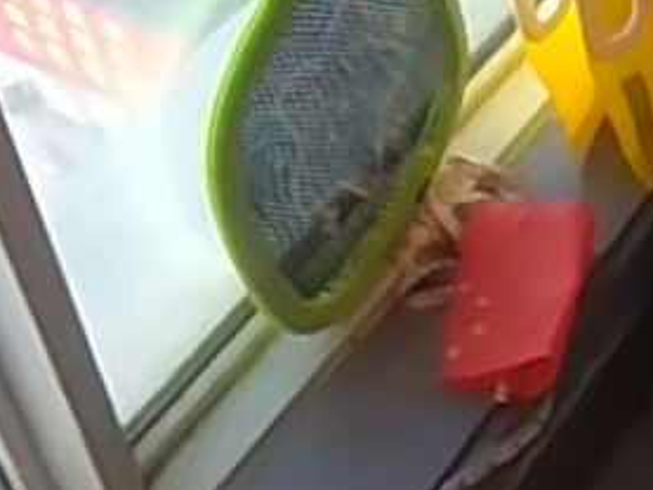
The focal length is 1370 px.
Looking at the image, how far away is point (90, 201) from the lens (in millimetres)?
690

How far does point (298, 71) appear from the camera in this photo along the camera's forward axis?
2.401 ft

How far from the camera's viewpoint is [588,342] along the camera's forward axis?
0.903 m

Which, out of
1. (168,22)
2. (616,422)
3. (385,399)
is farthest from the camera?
(616,422)

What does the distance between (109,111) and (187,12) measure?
64mm

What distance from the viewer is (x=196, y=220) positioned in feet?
2.500

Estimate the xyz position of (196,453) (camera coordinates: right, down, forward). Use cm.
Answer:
(-7.4, 11.9, 79.5)

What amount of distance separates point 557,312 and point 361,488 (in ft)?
0.501

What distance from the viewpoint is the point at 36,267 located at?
0.611 meters

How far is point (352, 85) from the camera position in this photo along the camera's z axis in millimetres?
791

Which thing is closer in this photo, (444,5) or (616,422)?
(444,5)

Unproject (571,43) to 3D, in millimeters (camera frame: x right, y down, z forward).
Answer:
(160, -131, 885)

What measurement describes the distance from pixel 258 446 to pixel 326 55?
0.231 meters

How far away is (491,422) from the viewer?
80.6 centimetres

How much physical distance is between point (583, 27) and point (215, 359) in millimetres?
311

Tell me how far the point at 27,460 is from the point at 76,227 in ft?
0.387

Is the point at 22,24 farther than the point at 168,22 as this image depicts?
No

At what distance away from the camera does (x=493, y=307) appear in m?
0.821

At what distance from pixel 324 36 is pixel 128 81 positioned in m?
0.120

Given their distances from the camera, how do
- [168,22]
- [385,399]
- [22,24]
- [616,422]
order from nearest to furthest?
[22,24], [168,22], [385,399], [616,422]

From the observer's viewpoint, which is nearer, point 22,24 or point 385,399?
point 22,24

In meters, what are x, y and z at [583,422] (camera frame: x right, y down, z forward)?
(0.195, 0.135, 1.045)

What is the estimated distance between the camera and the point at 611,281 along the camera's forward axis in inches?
35.60
